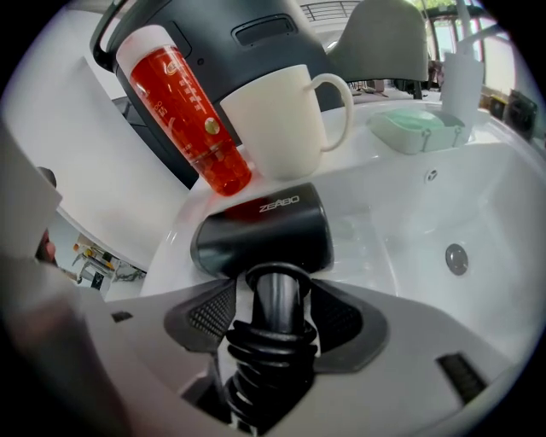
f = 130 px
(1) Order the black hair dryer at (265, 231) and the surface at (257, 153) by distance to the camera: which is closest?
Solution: black hair dryer at (265, 231)
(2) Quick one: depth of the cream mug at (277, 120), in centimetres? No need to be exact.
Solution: 9
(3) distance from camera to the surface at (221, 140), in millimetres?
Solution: 120
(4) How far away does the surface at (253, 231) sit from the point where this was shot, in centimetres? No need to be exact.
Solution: 10
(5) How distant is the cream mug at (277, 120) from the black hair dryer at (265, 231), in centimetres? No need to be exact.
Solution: 9
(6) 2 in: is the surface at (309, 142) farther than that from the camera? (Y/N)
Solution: Y
